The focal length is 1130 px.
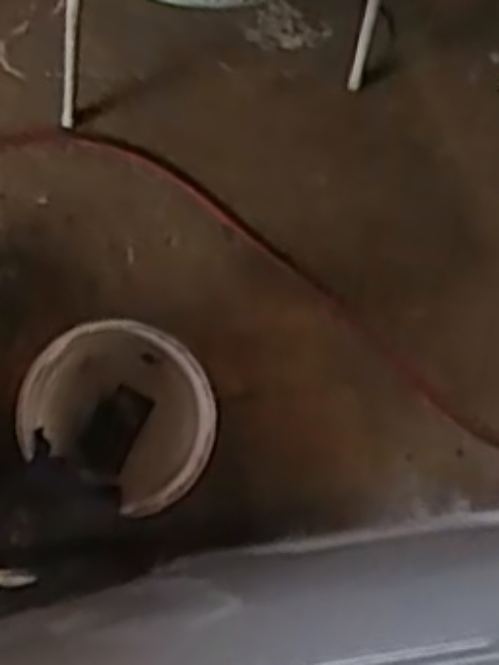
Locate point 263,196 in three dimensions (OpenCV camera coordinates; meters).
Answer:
(0.024, -0.244, 2.021)

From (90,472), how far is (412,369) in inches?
24.04

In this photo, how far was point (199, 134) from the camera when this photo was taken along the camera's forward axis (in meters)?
1.995

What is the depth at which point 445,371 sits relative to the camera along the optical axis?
82.01 inches

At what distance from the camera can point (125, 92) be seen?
198.2 centimetres

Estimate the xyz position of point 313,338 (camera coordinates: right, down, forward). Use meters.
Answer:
(0.113, 0.009, 2.059)

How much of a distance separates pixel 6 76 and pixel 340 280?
2.329ft

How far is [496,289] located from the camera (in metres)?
2.087

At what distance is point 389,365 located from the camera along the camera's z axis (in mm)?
2078

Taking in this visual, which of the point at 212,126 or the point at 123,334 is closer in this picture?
the point at 123,334

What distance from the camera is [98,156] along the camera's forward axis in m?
2.010

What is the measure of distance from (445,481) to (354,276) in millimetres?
399

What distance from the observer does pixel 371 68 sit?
6.631 feet

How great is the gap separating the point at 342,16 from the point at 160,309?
62.6 centimetres

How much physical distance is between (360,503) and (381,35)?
2.745 feet

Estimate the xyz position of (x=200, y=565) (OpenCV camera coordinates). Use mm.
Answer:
(-65, 304, 1496)

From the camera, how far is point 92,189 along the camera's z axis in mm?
2013

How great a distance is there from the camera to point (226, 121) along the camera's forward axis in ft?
6.596

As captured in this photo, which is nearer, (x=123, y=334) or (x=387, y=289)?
(x=123, y=334)

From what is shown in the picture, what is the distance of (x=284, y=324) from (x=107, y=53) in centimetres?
57.9
